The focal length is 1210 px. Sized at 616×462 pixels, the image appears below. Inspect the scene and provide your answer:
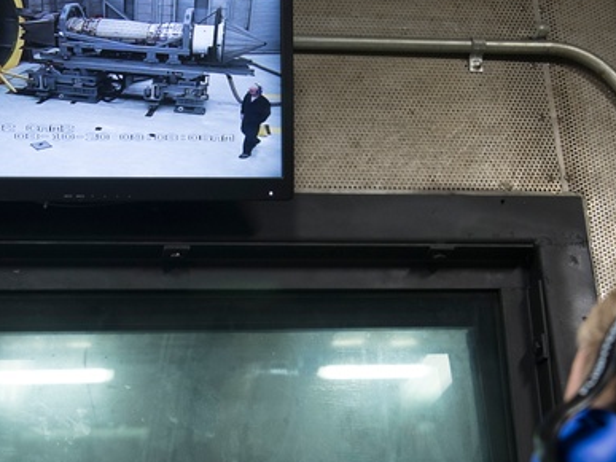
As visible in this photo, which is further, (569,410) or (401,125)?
(401,125)

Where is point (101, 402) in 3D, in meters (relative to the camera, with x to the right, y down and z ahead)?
(-0.44, 0.37, 2.56)

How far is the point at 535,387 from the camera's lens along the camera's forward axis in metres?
2.63

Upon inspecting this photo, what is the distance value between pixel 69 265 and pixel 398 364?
76 centimetres

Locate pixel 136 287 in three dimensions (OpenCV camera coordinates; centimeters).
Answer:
(-37, 12, 262)

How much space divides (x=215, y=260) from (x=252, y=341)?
0.20 meters

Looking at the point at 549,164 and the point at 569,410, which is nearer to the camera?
the point at 569,410

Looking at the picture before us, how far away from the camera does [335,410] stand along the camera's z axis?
2627 millimetres

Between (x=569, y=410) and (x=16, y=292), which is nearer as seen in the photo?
(x=569, y=410)

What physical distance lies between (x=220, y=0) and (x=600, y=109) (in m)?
0.99

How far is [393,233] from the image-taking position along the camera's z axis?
8.85 ft

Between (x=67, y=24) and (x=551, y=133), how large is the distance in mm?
1150

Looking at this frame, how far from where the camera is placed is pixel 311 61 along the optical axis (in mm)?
2850

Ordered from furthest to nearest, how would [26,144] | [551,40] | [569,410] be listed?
1. [551,40]
2. [26,144]
3. [569,410]

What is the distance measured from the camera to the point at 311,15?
9.52ft

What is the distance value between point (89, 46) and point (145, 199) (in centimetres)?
33

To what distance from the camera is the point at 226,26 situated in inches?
99.5

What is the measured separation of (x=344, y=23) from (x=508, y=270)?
70cm

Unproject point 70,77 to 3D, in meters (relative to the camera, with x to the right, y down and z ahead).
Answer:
(-0.49, -0.31, 2.51)

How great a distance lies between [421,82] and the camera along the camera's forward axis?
2.88m

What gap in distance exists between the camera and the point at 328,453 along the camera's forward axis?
2.58 metres

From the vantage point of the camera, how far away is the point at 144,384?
2593 mm

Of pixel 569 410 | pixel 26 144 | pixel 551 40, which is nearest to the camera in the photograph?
pixel 569 410
